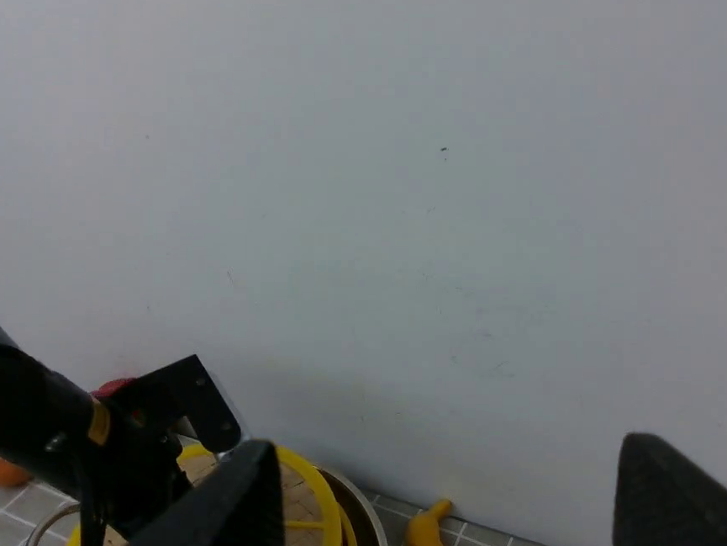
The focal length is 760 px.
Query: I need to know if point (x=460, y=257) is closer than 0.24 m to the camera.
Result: No
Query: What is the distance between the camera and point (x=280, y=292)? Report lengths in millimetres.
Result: About 711 mm
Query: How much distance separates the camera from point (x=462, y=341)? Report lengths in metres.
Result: About 0.645 m
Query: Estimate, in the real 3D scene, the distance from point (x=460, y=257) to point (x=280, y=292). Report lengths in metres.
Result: About 0.193 m
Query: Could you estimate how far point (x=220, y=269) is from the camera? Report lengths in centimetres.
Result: About 72.8 cm
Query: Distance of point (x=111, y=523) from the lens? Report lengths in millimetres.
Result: About 517 mm
